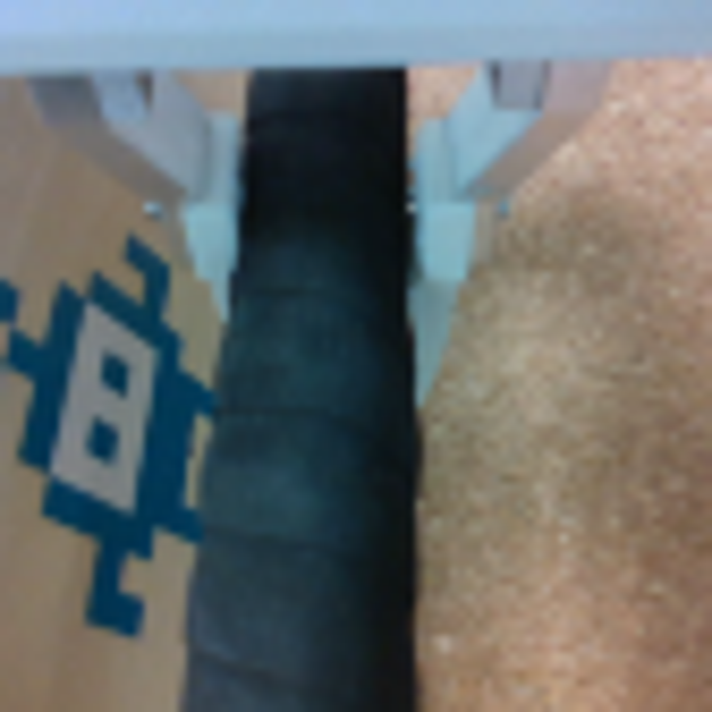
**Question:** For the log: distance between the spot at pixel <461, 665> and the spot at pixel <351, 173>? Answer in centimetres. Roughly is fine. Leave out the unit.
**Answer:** 15

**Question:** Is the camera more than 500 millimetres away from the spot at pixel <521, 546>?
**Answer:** No

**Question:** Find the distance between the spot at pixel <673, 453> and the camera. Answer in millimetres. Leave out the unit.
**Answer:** 250

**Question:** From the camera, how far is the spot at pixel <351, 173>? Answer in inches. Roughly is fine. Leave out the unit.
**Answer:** 6

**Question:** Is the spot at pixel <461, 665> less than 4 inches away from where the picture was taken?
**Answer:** No

